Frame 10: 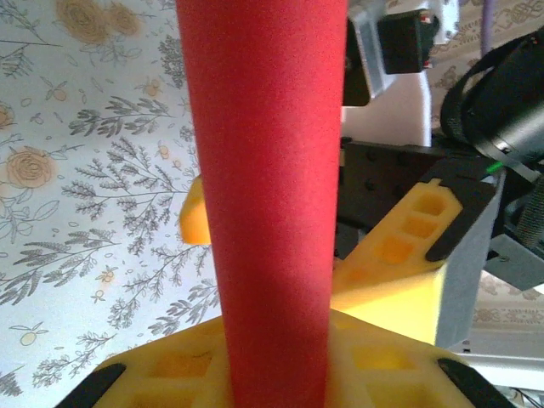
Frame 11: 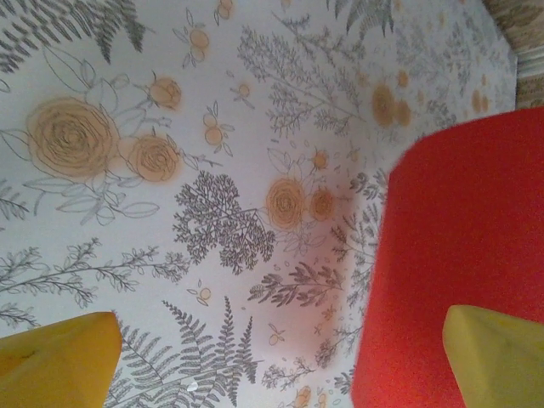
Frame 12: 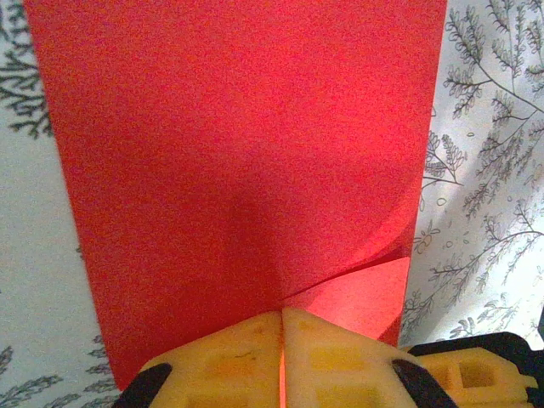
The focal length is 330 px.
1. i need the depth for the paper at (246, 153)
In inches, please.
about 2.9 inches
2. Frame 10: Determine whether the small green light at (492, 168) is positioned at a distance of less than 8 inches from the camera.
yes
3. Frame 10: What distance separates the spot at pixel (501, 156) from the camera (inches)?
about 7.0 inches
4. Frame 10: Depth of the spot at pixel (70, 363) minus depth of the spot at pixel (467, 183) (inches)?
about 4.8 inches
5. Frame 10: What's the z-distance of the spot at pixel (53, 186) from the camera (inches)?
about 9.6 inches
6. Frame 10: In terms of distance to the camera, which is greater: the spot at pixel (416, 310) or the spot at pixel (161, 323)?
the spot at pixel (161, 323)
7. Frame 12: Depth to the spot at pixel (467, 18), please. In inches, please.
about 4.1 inches
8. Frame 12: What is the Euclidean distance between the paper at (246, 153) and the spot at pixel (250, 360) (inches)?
about 1.7 inches
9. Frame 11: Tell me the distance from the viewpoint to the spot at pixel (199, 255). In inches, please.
about 8.3 inches
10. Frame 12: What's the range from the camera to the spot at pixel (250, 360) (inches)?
about 2.7 inches
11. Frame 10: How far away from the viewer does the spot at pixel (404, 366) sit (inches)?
about 2.6 inches
